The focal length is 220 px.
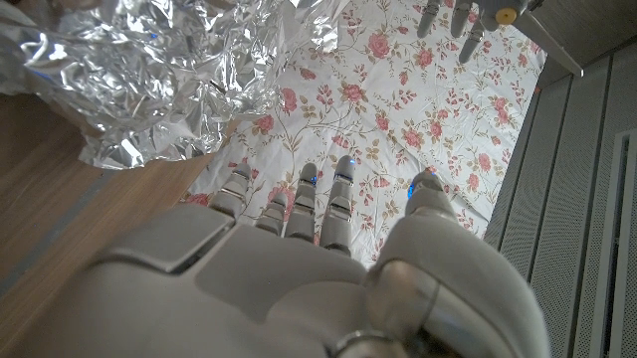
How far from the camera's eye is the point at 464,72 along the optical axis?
0.841 m

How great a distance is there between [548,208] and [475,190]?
96.1 centimetres

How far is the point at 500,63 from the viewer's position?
900 millimetres

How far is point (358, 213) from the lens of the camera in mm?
652

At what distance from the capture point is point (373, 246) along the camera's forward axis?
25.46 inches

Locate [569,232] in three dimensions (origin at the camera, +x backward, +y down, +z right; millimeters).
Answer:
(-1162, 222, 1299)

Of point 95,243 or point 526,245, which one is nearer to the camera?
point 95,243

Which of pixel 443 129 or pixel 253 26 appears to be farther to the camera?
pixel 443 129

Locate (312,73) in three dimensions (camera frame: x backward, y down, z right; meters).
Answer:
(-0.662, -0.315, -0.032)

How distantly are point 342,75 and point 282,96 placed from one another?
210mm

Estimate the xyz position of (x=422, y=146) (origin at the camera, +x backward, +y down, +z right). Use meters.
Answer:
(-0.749, -0.125, 0.338)

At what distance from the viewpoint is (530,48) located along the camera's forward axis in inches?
37.84

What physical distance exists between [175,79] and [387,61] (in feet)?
2.420

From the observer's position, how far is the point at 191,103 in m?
0.285

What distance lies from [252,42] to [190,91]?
11.6cm

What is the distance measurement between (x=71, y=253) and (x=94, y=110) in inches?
10.50

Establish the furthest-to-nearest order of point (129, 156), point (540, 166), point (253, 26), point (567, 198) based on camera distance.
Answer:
point (540, 166), point (567, 198), point (253, 26), point (129, 156)

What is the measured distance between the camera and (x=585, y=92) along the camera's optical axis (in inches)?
60.37

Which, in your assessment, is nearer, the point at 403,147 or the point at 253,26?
the point at 253,26

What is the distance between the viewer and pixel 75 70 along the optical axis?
0.401ft

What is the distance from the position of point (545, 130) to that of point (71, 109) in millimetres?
2363

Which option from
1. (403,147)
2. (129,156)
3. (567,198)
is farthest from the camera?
(567,198)

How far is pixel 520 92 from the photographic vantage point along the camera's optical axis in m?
0.907
